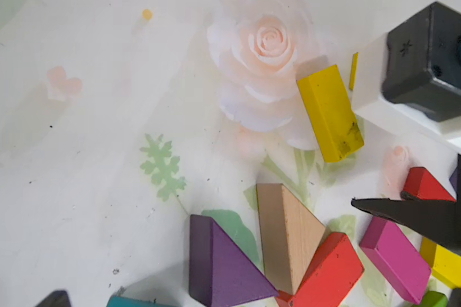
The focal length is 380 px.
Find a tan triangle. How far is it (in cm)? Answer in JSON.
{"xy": [292, 230], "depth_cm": 21.8}
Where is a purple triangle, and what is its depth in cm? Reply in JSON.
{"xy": [227, 282], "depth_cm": 19.1}
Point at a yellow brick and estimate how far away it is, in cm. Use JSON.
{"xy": [325, 97], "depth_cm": 27.1}
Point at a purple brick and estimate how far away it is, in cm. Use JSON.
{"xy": [389, 249], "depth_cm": 27.6}
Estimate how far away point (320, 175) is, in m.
0.27
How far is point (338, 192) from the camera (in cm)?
27.9
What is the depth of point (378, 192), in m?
0.30
